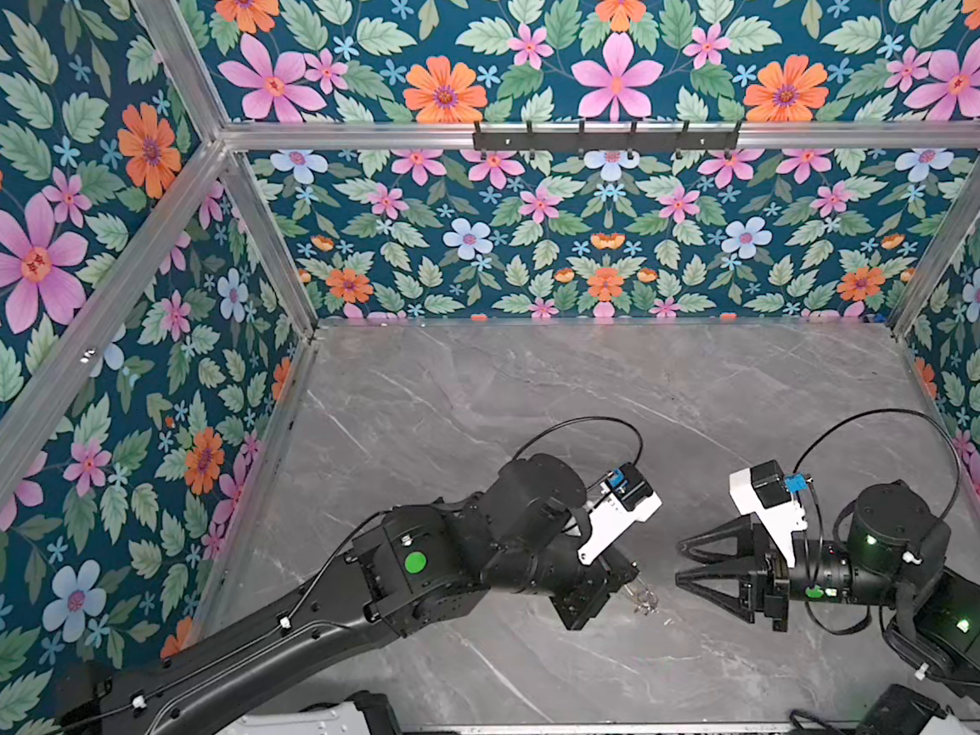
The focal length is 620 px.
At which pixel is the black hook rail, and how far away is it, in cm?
(633, 140), 93.3 cm
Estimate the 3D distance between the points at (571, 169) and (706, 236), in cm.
27.6
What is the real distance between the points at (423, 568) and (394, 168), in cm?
76.1
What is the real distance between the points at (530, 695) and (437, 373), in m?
0.582
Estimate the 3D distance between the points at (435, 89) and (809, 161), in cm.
59.7
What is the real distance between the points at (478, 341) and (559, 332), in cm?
15.8
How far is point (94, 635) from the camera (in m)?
0.741
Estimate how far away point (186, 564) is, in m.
0.913
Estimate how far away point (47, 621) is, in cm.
67.5
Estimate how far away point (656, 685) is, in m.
0.820
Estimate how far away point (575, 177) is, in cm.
103.4
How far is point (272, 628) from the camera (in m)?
0.419
